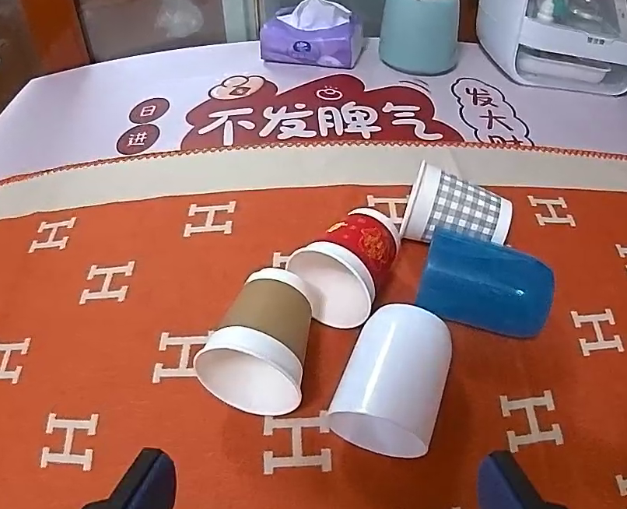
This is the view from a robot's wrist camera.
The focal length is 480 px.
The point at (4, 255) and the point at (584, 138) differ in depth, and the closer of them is the point at (4, 255).
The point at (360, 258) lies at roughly 34.6 centimeters from the camera.
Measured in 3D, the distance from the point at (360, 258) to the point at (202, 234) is 17.5 centimeters.
